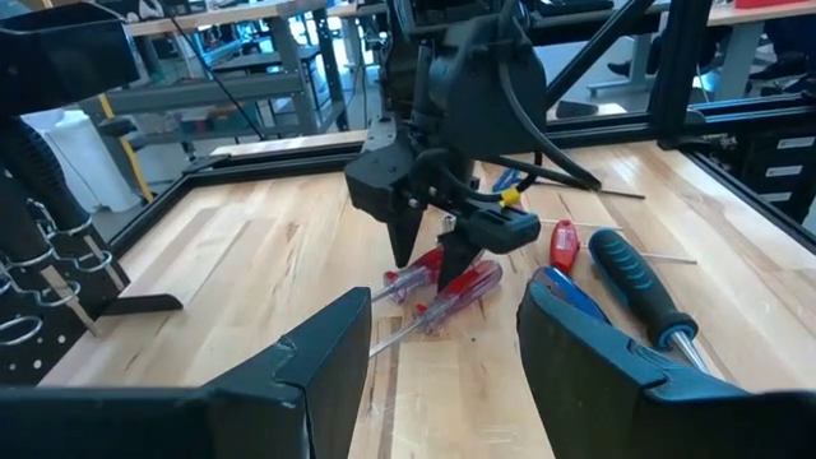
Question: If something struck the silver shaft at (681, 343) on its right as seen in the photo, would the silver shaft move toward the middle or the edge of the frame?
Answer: the middle

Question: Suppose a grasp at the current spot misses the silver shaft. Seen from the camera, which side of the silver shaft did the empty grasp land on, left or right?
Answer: left

